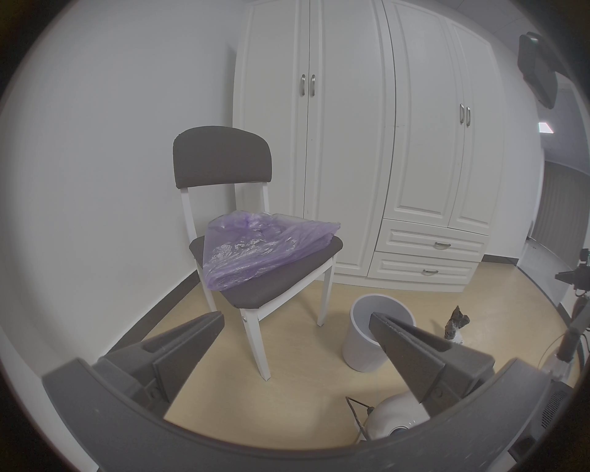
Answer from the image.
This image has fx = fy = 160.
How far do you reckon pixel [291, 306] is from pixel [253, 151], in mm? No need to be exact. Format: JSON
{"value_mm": 745}
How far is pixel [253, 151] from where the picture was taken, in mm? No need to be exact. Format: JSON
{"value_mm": 570}
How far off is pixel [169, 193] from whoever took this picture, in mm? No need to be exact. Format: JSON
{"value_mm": 639}
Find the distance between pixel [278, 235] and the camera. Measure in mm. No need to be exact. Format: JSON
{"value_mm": 385}
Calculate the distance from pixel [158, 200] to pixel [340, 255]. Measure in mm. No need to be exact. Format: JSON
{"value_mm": 967}
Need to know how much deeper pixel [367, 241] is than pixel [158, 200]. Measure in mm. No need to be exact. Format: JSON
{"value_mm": 207}
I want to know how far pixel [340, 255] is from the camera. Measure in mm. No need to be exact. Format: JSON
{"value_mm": 862}
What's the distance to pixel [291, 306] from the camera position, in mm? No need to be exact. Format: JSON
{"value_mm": 782}
